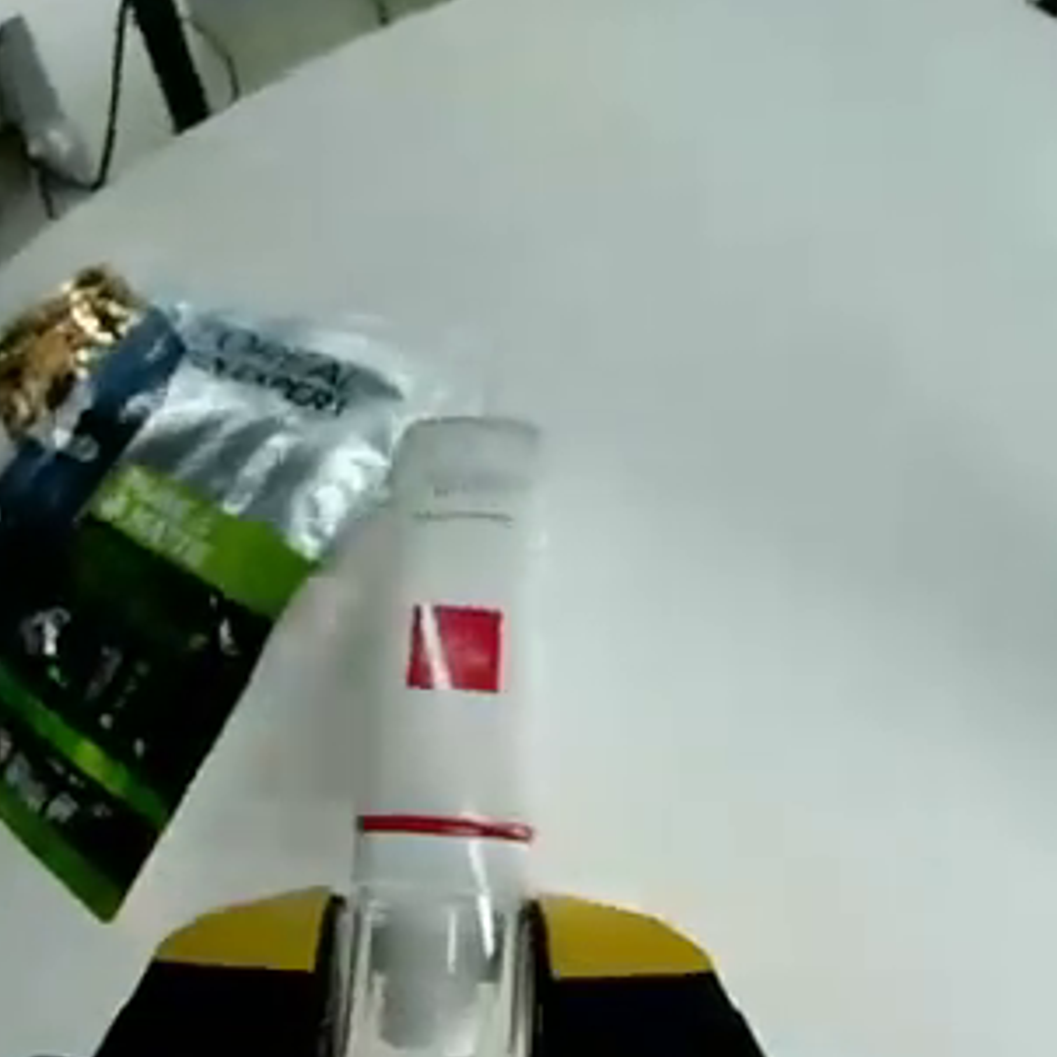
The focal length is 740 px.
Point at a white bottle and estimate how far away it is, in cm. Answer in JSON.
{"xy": [442, 834], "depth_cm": 10.2}
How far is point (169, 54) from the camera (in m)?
0.463
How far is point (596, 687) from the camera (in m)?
0.146
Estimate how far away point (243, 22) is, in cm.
215.9
